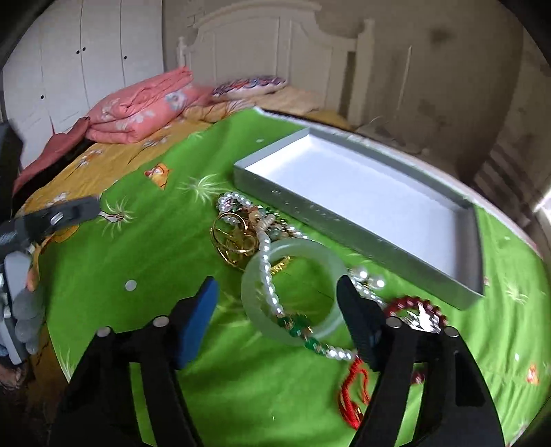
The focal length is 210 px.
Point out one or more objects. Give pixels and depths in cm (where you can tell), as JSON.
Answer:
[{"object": "folded pink quilt", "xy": [138, 110], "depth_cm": 70.1}, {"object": "red bead bracelet", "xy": [420, 306]}, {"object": "green cartoon cloth", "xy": [155, 261], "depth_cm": 17.0}, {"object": "pillow", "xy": [248, 84], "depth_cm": 78.2}, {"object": "pearl strand", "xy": [269, 275]}, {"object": "pale green jade bangle", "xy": [268, 330]}]

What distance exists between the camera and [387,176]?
272 millimetres

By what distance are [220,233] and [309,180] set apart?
5.11 inches

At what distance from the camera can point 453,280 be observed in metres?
0.13

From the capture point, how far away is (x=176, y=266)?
0.553 ft

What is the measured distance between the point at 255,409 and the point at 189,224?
17.5 centimetres

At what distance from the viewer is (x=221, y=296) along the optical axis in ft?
0.50

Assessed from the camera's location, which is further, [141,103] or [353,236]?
[141,103]

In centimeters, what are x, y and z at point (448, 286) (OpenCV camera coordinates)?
(14.8, 5.1, 13.4)

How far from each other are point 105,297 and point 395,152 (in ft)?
1.60

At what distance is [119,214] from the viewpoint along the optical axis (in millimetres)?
211

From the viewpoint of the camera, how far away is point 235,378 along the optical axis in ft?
0.36

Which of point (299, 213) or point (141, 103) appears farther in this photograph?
point (141, 103)

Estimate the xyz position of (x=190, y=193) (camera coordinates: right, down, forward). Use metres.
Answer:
(-0.103, -0.039, 0.233)

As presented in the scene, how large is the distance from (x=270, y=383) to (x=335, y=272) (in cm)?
9.1

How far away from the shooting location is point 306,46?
30.64 inches

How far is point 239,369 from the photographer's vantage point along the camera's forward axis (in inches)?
4.56

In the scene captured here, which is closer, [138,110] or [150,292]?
[150,292]
